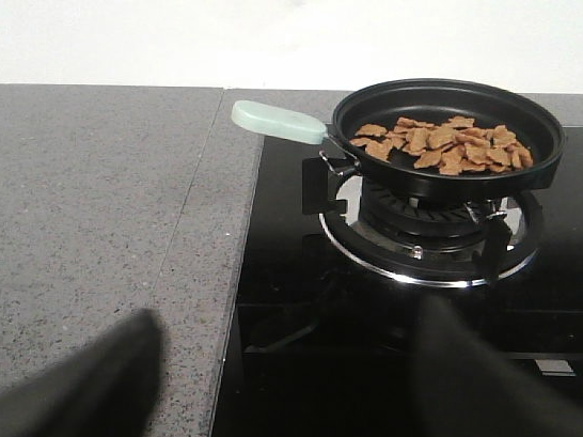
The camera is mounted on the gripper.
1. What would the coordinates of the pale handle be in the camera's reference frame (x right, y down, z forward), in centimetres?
(-2.6, -7.2, 32.9)
